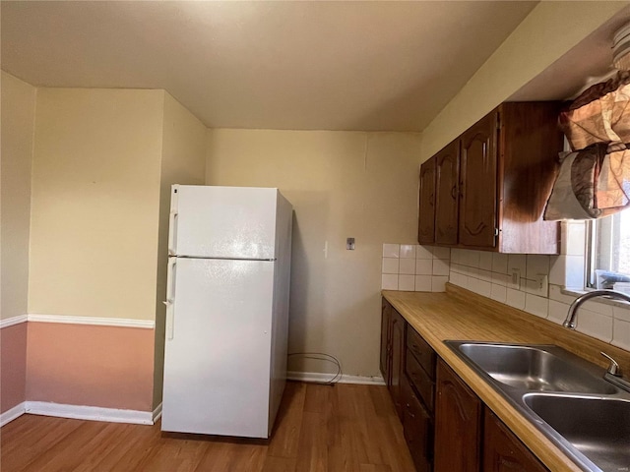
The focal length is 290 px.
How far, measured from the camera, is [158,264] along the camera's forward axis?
85.2 inches

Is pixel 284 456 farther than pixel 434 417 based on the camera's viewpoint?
Yes

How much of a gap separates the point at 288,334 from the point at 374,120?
212 centimetres

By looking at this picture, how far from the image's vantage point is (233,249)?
1.93m

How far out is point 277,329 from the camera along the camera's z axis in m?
2.10

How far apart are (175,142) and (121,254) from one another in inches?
37.8

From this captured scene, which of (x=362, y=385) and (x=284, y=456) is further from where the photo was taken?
(x=362, y=385)

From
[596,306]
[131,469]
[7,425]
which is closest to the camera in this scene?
[596,306]

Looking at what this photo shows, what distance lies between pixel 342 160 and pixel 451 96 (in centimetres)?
106

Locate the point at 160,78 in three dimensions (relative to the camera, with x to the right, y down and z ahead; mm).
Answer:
(-1061, -1088, 2031)

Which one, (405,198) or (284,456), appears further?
(405,198)

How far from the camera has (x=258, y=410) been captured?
75.5 inches

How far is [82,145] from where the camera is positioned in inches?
87.0

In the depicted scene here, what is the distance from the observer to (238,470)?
174cm

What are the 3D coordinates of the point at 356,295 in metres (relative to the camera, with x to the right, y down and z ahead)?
(0.40, 0.57, 2.83)

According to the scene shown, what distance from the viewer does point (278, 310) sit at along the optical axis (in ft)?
6.95

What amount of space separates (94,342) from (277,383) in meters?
1.38

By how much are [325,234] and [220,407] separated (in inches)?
64.4

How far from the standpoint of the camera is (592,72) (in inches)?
47.8

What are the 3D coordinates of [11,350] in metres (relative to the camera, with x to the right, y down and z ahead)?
(-2.17, 0.82, 2.11)

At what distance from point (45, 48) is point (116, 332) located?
6.15 ft

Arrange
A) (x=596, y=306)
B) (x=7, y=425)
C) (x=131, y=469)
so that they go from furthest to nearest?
(x=7, y=425) → (x=131, y=469) → (x=596, y=306)

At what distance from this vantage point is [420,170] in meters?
2.78
